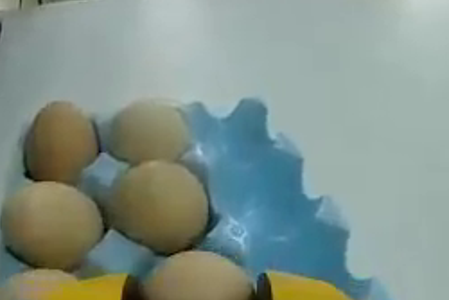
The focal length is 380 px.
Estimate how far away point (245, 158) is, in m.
0.198
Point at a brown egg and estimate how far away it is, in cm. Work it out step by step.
Position in the image: (149, 130)
Edge pixels: (110, 132), (189, 132)
Apparent size = 189 - 110 = 79 px
Physical size ~ 3.9 cm
Depth = focal length * physical size / apparent size = 380 * 3.9 / 79 = 18.8 cm
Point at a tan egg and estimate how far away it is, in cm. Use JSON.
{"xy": [198, 293], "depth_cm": 10.4}
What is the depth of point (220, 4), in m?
0.432
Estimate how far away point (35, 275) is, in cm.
10.5
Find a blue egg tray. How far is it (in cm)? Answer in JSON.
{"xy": [277, 229], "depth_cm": 15.9}
